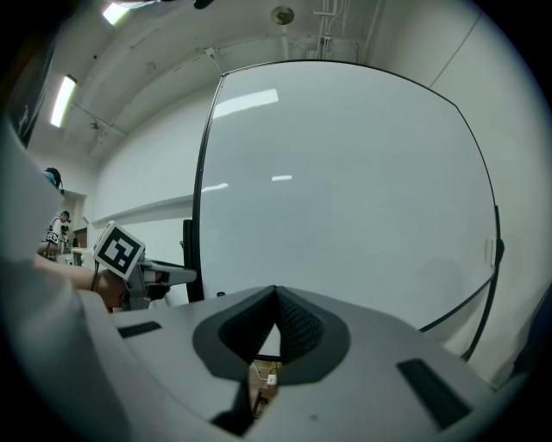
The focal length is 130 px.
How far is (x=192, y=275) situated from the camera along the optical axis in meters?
0.23

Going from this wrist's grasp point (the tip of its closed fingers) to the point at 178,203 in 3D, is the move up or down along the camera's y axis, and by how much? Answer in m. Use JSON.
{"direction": "up", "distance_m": 0.218}

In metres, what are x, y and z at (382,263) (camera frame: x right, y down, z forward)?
(0.206, 0.085, 0.207)

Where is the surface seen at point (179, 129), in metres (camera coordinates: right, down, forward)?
(-1.129, -1.059, 1.113)

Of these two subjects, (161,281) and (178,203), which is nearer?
(161,281)

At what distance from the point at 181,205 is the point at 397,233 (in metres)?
1.45

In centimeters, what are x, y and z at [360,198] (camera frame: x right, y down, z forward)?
(16.4, -4.4, 22.8)

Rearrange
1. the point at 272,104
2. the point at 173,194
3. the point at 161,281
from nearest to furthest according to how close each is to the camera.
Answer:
the point at 161,281 < the point at 272,104 < the point at 173,194

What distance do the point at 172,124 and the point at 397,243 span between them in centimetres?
221.6

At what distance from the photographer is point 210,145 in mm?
317

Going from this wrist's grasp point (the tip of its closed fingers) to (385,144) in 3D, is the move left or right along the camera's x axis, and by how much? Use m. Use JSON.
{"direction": "right", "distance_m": 0.250}

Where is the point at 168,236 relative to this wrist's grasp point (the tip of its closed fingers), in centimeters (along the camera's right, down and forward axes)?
(-104.8, 10.0, 94.0)

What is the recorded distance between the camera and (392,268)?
19.9 cm

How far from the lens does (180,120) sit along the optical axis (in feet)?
3.72

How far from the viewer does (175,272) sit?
20.0 centimetres

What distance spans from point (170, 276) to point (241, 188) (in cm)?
23.2

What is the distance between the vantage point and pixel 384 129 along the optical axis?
21.7cm

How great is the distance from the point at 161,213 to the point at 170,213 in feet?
0.44

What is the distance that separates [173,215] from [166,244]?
0.30m

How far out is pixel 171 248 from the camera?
103.2cm

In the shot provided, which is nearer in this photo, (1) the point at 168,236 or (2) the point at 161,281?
(2) the point at 161,281

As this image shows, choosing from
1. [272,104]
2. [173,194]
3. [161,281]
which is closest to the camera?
[161,281]

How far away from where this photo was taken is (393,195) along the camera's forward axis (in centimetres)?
21.0

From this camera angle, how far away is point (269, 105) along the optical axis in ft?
0.96

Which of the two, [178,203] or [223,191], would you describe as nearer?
[223,191]

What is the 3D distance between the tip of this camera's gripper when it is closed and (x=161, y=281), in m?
0.23
